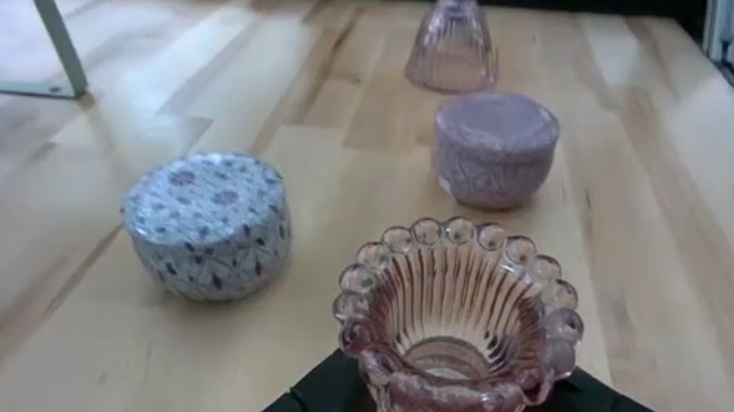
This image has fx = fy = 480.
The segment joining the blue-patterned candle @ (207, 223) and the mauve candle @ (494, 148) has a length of 14 centimeters.
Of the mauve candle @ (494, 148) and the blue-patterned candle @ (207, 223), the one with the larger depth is the mauve candle.
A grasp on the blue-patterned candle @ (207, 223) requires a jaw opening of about 6 centimeters.
